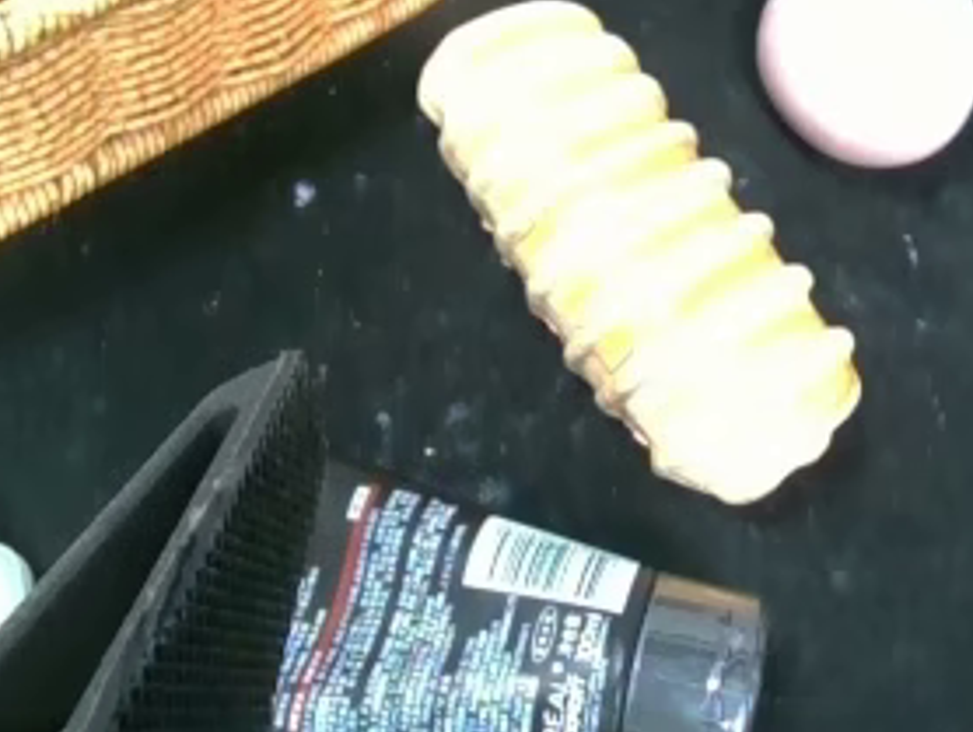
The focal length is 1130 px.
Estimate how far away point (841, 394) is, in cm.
28.6
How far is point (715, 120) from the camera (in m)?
0.342
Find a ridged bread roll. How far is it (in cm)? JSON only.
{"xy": [712, 358], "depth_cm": 27.5}
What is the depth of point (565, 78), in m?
0.291
